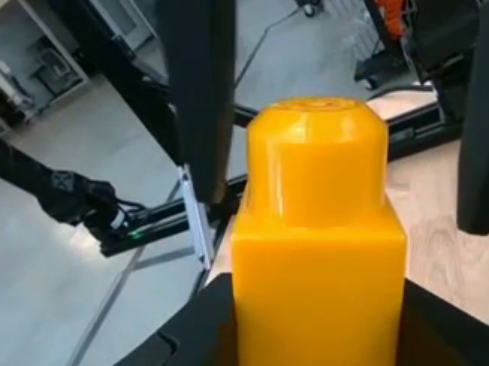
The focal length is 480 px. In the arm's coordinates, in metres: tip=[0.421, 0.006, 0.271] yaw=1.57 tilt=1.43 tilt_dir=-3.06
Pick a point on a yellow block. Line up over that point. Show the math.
Yellow block: at (319, 245)
Going straight down, the gripper lands at: (313, 294)
Gap right in the image ≈ 0.010 m
Gap up in the image ≈ -0.014 m, ignoring height (the point only appears above the landing spot because of the viewpoint)
Image right, in the arm's axes = (cos(yaw), sin(yaw)) = (cos(1.57), sin(1.57)) = (0.001, 1.000)
Image up, in the arm's axes = (-sin(yaw), cos(yaw)) = (-1.000, 0.001)
Move = gap right × image right + gap up × image up = 0.010 × (0.001, 1.000) + (-0.014) × (-1.000, 0.001) = (0.014, 0.010) m
Goal = tip + move = (0.421, 0.006) + (0.014, 0.010) = (0.435, 0.016) m
Distance to move = √(0.014² + 0.010²) = 0.017 m
Lined up already (within 0.02 m)? 0.017 < 0.02, so yes
